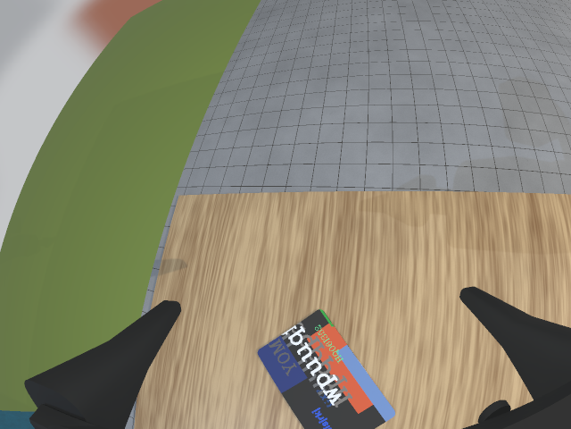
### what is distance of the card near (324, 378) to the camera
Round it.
around 16 cm

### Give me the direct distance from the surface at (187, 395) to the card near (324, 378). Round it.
around 11 cm

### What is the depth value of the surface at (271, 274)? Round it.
around 20 cm

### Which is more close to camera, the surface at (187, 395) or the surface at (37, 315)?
the surface at (187, 395)

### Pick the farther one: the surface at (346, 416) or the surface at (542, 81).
the surface at (542, 81)

